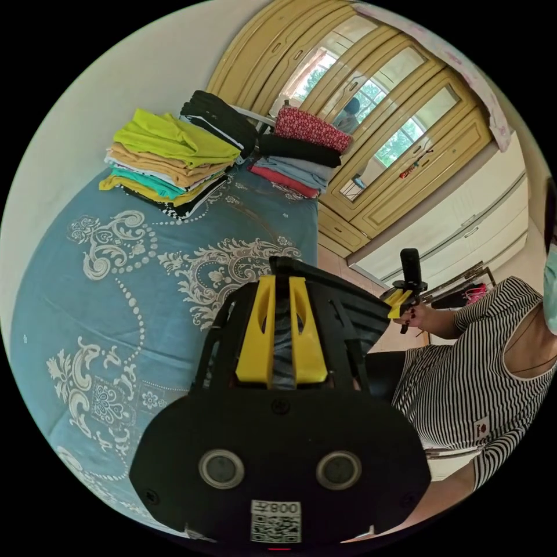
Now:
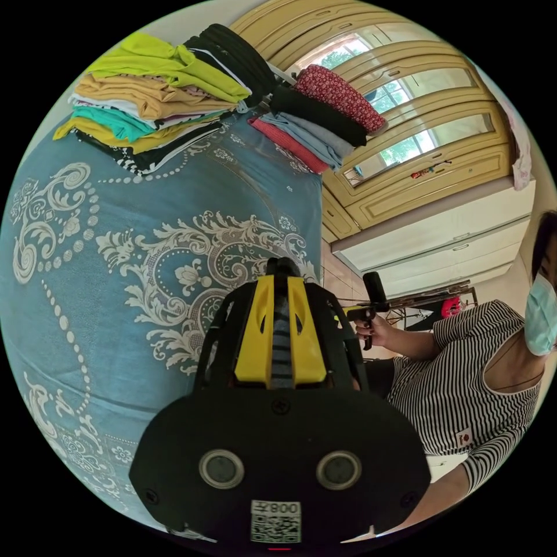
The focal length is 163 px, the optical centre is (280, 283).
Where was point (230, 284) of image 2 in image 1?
[243, 282]
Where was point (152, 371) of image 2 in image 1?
[190, 332]
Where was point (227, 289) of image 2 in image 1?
[241, 285]
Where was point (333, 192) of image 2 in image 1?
[335, 209]
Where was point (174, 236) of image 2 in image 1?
[206, 254]
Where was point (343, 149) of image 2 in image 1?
[324, 173]
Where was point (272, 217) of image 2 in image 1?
[272, 237]
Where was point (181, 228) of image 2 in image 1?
[210, 249]
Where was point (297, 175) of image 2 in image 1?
[292, 203]
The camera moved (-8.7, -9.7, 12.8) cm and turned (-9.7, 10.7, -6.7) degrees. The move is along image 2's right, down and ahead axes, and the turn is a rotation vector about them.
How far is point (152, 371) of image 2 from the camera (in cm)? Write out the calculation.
Match in image 1: (190, 332)
Lens distortion: too large to triangulate
Estimated depth ≈ 16.9 cm
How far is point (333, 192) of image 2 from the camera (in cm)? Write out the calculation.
Match in image 1: (335, 209)
Lens distortion: too large to triangulate
Estimated depth ≈ 111.6 cm
